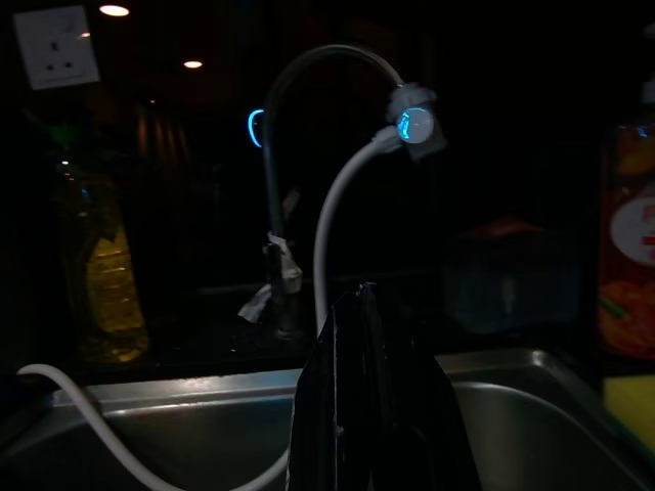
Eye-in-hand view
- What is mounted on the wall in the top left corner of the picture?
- A power socket
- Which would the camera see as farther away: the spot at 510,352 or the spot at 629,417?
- The spot at 510,352
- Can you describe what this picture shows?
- A dimly lit kitchen sink with a curved tap and a pale hose attached to it, bottles standing on either side, and a dark gripper reaching in from the bottom.
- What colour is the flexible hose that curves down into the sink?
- White
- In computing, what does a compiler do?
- It translates source code written by a programmer into another form, usually machine code, that a computer can run.
